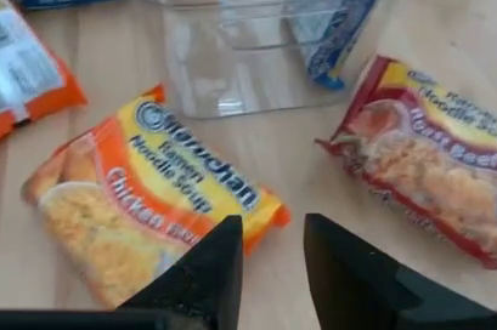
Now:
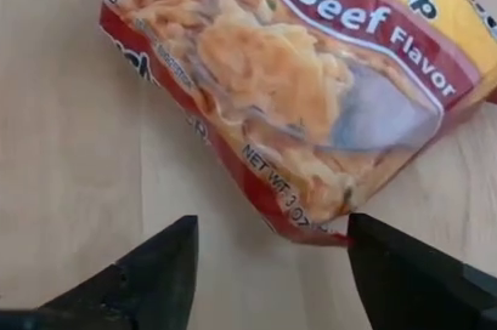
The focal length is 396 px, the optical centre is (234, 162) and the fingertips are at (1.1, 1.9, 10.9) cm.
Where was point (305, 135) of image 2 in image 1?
[487, 218]
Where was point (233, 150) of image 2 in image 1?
[454, 230]
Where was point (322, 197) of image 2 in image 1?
out of view
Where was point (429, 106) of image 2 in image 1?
out of view
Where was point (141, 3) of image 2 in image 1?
[381, 168]
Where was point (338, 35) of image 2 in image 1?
[479, 169]
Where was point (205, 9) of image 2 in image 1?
[418, 168]
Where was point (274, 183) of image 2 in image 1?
[479, 241]
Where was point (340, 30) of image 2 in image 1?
[479, 166]
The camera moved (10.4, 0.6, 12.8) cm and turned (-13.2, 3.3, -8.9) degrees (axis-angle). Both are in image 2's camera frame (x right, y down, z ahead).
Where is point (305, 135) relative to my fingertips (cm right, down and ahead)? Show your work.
In image 1: (487, 218)
Lens distortion: small
With the camera's turn undone = (487, 218) rotated by (13.2, -3.3, 8.9) degrees = (448, 161)
Disparity in x = 448 - 305 = 143 px
Pixels from centre = 448 - 234 = 214 px
Depth = (focal length * move right - pixels from centre * move ahead) / disparity = (396 * 10.4 - 214 * 12.8) / 143 = (4118.4 - 2739.2) / 143 = 1379.2 / 143 = 9.6 cm
Right of the camera = (x - centre x) * depth / focal length = (305 - 234) * 9.6 / 396 = 1.7 cm
Down from the camera = (y - centre y) * depth / focal length = (135 - 162) * 9.6 / 396 = -0.7 cm
Offset = (right, down, depth) - fingertips = (1.7, -0.7, 9.6) - (1.1, 1.9, 10.9) = (0.6, -2.6, -1.3) cm
Would the fingertips close on that exact spot? no
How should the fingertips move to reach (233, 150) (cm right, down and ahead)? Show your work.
In image 1: (454, 230)
Lens distortion: small
With the camera's turn undone = (454, 230) rotated by (13.2, -3.3, 8.9) degrees = (415, 168)
Disparity in x = 415 - 233 = 182 px
Pixels from centre = 415 - 234 = 181 px
Depth = (focal length * move right - pixels from centre * move ahead) / disparity = (396 * 10.4 - 181 * 12.8) / 182 = (4118.4 - 2316.8) / 182 = 1801.6 / 182 = 9.9 cm
Right of the camera = (x - centre x) * depth / focal length = (233 - 234) * 9.9 / 396 = 0.0 cm
Down from the camera = (y - centre y) * depth / focal length = (150 - 162) * 9.9 / 396 = -0.3 cm
Offset = (right, down, depth) - fingertips = (0.0, -0.3, 9.9) - (1.1, 1.9, 10.9) = (-1.1, -2.2, -1.0) cm
Would the fingertips close on that exact spot? no
